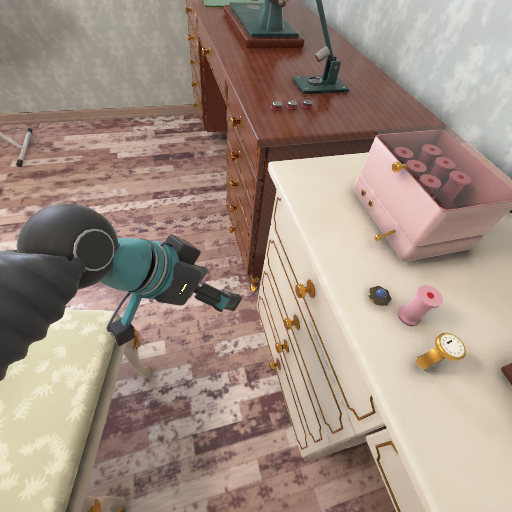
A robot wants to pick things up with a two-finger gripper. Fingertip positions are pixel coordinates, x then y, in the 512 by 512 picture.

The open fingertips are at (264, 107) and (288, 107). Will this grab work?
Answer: No

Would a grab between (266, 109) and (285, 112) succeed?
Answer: No

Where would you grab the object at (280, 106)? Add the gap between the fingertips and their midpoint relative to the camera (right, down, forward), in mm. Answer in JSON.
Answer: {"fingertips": [[267, 106], [285, 108]], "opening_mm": 50, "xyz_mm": [55, -403, 820]}

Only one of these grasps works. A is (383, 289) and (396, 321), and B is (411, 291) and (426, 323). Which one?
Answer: B

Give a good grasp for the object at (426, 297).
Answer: [[402, 292], [435, 320]]

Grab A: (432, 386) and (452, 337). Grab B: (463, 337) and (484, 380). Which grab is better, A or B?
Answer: A

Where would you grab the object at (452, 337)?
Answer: [[427, 334], [442, 376]]

